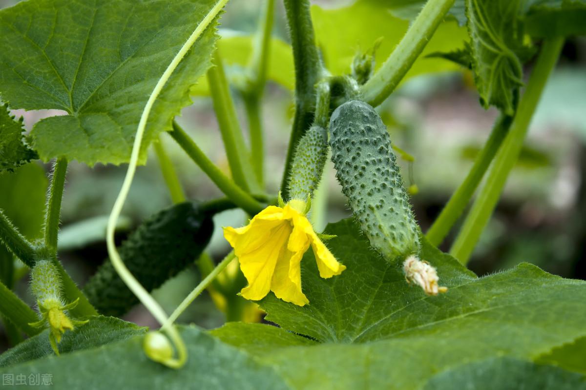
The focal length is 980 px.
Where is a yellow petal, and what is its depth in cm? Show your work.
Location: (263, 261)
Edges: (245, 298), (283, 221)
Size in pixels = sqrt((283 - 245)^2 + (298 - 221)^2) = 86 px
Real size ≈ 3.4 cm
Depth = focal length * real size / size in pixels = 980 * 3.4 / 86 = 38.7 cm
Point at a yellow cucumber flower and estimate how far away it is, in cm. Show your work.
Location: (279, 252)
Edges: (223, 228), (330, 277)
Size in pixels = sqrt((330 - 223)^2 + (277 - 228)^2) = 118 px
Real size ≈ 4.6 cm
Depth = focal length * real size / size in pixels = 980 * 4.6 / 118 = 38.2 cm
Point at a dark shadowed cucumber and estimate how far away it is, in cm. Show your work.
Location: (152, 256)
Edges: (93, 304), (207, 213)
Size in pixels = sqrt((207 - 93)^2 + (304 - 213)^2) = 146 px
Real size ≈ 7.4 cm
Depth = focal length * real size / size in pixels = 980 * 7.4 / 146 = 49.7 cm
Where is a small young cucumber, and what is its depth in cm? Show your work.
Location: (372, 179)
Edges: (345, 103), (402, 260)
Size in pixels = sqrt((402 - 345)^2 + (260 - 103)^2) = 167 px
Real size ≈ 6.5 cm
Depth = focal length * real size / size in pixels = 980 * 6.5 / 167 = 38.1 cm
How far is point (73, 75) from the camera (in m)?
0.40
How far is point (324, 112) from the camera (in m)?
0.41
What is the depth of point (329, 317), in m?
0.39
